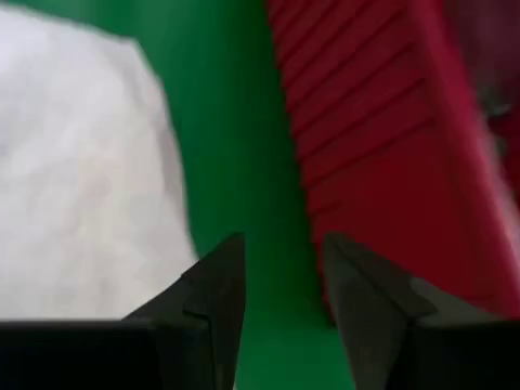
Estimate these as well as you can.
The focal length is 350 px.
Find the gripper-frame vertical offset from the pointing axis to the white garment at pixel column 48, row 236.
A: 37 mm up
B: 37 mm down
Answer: B
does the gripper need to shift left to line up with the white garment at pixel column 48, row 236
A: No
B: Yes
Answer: B
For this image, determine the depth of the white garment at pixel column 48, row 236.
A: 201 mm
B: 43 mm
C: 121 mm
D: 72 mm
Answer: A
